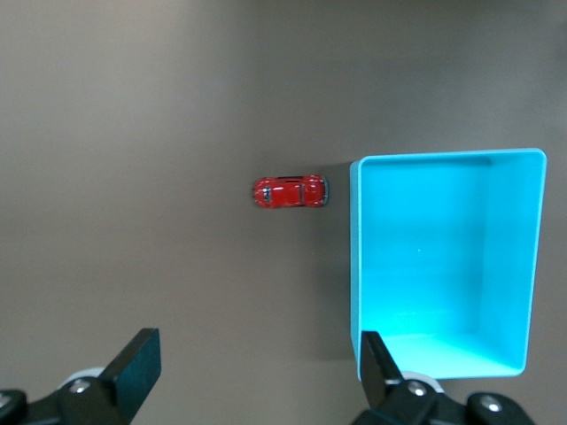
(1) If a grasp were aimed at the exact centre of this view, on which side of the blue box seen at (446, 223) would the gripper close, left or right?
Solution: left
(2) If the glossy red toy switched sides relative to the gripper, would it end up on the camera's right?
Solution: no
